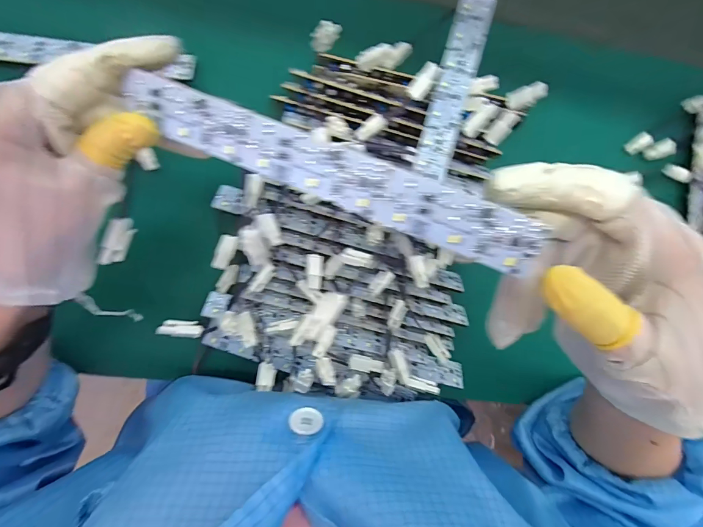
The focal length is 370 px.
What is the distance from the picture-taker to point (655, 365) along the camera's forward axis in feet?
0.44

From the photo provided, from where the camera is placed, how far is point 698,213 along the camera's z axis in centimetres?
36.8

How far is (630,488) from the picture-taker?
0.26 meters

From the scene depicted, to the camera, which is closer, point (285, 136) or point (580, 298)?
point (580, 298)

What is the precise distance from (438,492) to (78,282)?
21.6cm

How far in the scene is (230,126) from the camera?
0.16 meters

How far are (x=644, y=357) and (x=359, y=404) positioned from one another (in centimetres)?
16.4

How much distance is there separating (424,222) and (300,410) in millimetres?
146

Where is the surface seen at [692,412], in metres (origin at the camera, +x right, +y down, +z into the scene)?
(0.145, 0.063, 0.153)

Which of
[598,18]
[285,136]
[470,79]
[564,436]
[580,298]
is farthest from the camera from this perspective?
[598,18]

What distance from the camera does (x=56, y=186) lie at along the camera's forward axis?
160 millimetres

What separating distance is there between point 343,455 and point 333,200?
0.456 ft

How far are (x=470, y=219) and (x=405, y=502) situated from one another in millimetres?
138

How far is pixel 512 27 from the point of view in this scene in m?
0.48

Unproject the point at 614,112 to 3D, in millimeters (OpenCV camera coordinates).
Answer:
(303, -174, 411)

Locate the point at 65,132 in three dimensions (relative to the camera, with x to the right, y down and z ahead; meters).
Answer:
(-0.125, -0.057, 0.163)

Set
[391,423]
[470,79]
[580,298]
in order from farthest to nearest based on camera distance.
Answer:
[470,79] → [391,423] → [580,298]

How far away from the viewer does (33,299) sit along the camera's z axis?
18.3 centimetres

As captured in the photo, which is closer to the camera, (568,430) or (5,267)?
(5,267)

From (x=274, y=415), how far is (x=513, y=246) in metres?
0.17

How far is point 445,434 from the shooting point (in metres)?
0.23

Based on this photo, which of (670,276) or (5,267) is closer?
(670,276)

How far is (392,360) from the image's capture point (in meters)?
0.29
